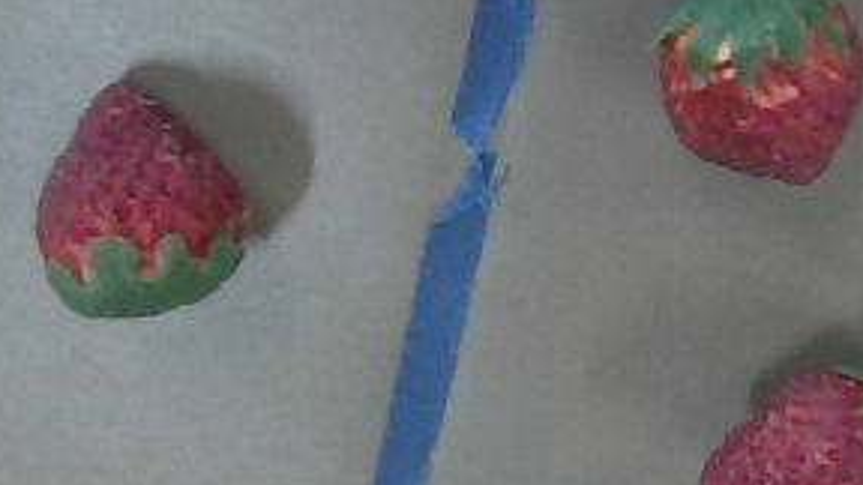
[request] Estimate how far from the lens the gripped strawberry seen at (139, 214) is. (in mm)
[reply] 205
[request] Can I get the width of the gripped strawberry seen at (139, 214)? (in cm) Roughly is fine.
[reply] 3
